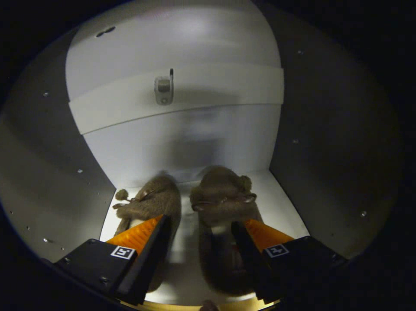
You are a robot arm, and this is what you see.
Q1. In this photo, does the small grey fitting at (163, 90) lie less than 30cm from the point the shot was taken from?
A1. yes

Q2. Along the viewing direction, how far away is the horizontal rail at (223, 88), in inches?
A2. approximately 6.5in

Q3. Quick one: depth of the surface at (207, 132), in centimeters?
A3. approximately 20.4cm

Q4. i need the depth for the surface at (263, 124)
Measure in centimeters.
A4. approximately 20.2cm

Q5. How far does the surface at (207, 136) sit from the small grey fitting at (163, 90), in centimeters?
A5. approximately 9.8cm

